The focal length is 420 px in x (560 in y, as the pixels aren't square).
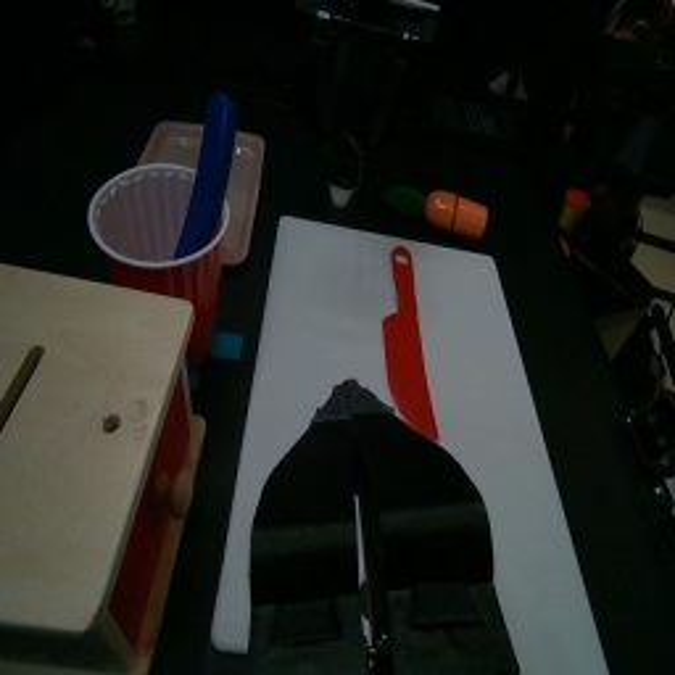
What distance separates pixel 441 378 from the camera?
0.44m

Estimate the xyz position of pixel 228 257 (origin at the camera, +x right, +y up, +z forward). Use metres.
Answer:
(-0.128, 0.073, 0.475)

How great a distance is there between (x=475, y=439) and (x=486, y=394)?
50 mm

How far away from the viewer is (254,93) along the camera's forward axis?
719mm

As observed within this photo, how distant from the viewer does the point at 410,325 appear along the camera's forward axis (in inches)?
18.15

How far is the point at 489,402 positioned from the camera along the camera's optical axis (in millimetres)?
431

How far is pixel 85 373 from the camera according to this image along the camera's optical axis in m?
0.23

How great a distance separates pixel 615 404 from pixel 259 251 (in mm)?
432

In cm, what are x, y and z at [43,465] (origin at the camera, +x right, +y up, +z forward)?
(-14.6, -4.6, 20.2)

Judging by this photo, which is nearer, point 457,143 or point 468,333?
point 468,333

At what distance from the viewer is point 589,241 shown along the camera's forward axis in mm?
1106

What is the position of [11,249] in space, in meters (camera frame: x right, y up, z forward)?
(-0.362, 0.077, 0.452)

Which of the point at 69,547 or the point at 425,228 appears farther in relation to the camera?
the point at 425,228

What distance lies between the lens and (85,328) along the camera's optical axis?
248 mm

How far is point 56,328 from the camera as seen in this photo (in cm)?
24.6

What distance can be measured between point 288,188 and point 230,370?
0.866 feet

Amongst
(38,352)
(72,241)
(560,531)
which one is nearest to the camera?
(38,352)

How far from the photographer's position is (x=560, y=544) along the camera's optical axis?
360 mm

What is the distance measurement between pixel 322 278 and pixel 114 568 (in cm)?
34.4

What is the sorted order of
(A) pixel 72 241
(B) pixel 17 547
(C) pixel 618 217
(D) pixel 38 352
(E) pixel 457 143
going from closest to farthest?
1. (B) pixel 17 547
2. (D) pixel 38 352
3. (A) pixel 72 241
4. (E) pixel 457 143
5. (C) pixel 618 217

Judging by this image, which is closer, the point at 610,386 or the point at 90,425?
the point at 90,425

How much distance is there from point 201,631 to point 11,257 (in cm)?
37.8

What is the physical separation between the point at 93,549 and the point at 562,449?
41.0cm
